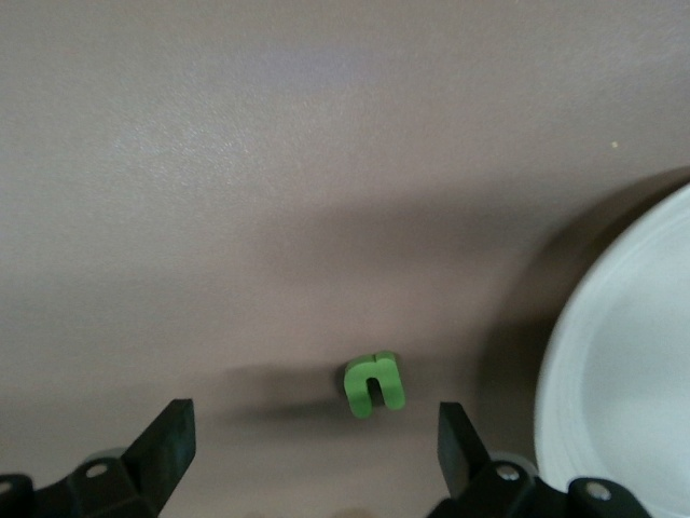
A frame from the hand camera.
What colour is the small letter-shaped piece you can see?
Green
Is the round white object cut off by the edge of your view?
Yes
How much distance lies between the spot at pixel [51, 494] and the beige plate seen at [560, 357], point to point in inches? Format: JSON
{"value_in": 6.4}
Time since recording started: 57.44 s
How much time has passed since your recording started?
57.44 s
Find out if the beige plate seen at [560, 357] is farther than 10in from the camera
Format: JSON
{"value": false}
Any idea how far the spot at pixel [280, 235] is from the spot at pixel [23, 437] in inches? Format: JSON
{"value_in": 6.1}
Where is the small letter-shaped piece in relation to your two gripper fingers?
It is on the surface, between your two gripper fingers in the view.
